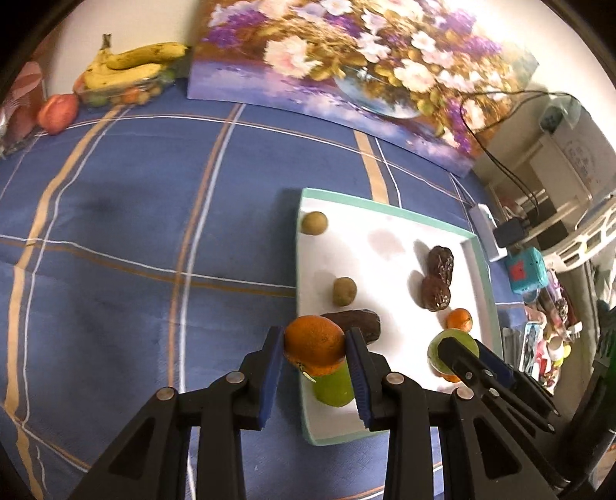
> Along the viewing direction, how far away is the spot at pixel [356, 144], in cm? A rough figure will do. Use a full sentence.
The spot at pixel [356, 144] lies at roughly 33 cm from the camera.
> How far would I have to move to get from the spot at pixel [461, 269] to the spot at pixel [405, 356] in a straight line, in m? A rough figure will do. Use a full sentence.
The distance of the spot at pixel [461, 269] from the spot at pixel [405, 356] is about 0.18 m.
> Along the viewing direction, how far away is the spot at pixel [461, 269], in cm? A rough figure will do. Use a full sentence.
From the lens, the spot at pixel [461, 269] is about 31 cm away.
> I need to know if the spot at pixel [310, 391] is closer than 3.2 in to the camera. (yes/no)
no
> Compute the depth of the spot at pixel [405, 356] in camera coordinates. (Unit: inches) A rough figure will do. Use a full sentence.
The spot at pixel [405, 356] is at a depth of 9 in.
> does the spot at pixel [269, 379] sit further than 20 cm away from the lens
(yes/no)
no
